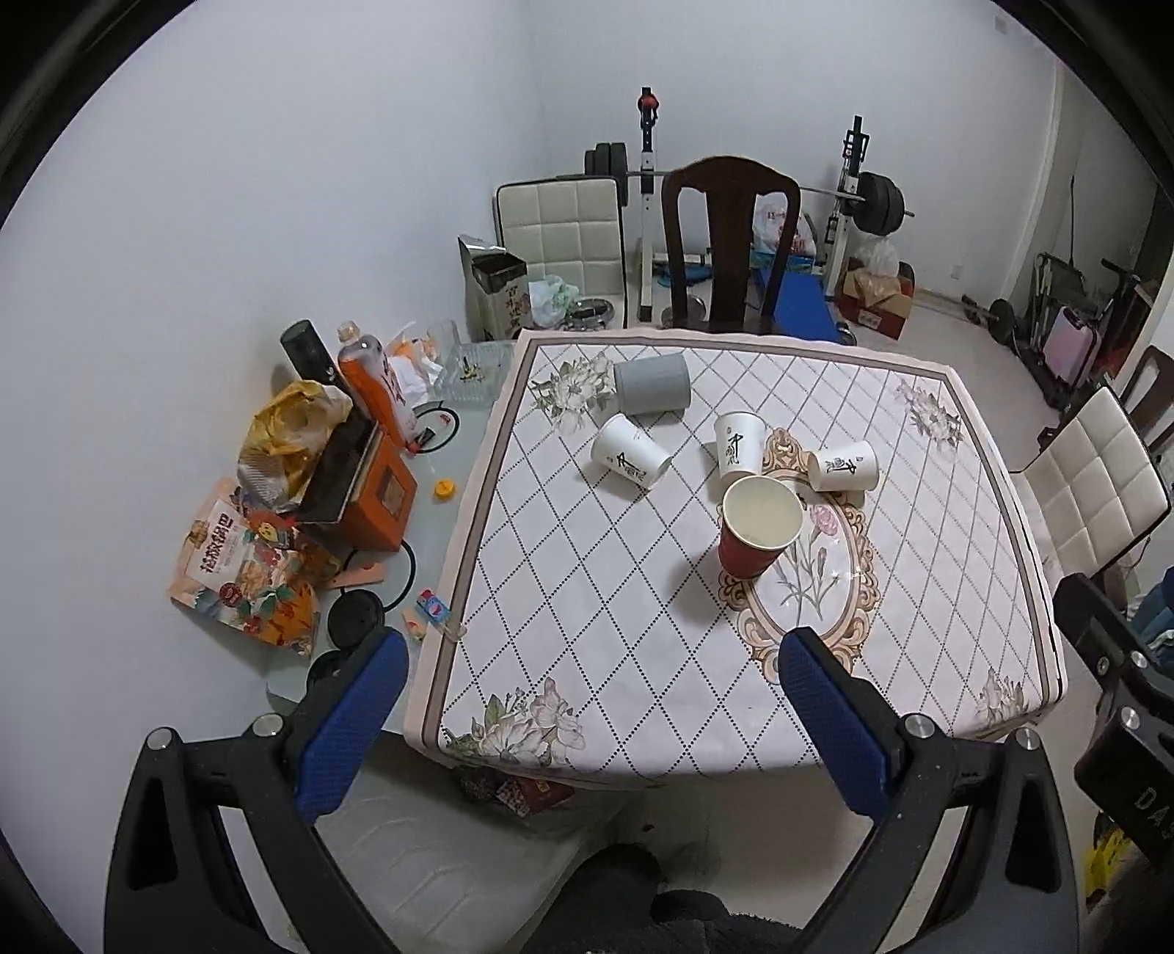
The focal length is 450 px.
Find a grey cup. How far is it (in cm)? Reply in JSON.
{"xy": [650, 385], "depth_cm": 62.7}
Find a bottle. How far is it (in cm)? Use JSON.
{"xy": [365, 365], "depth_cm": 55.5}
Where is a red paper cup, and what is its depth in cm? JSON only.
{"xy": [760, 511], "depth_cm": 45.1}
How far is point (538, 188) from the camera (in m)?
1.207
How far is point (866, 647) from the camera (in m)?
0.449
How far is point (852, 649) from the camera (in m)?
0.451
